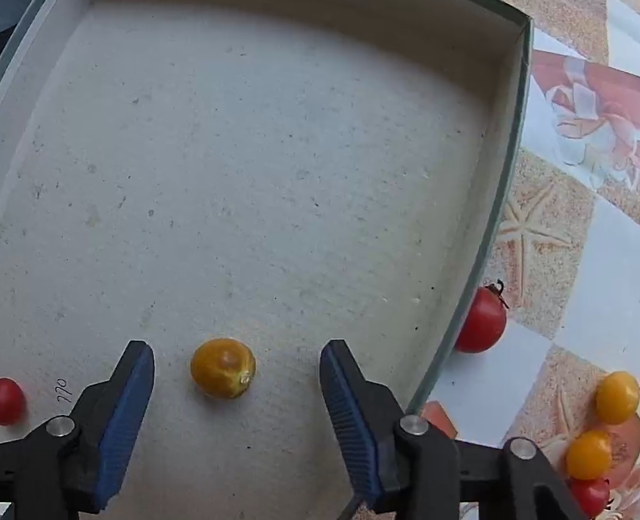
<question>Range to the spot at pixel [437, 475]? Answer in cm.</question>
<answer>6.7 cm</answer>
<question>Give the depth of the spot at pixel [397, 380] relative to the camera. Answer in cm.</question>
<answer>13.5 cm</answer>
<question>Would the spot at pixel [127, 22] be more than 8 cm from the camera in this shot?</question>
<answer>yes</answer>
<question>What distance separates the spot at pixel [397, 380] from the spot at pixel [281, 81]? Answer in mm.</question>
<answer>120 mm</answer>
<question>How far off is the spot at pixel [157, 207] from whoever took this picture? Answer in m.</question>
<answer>0.141 m</answer>
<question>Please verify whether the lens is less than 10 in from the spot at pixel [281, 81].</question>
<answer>yes</answer>
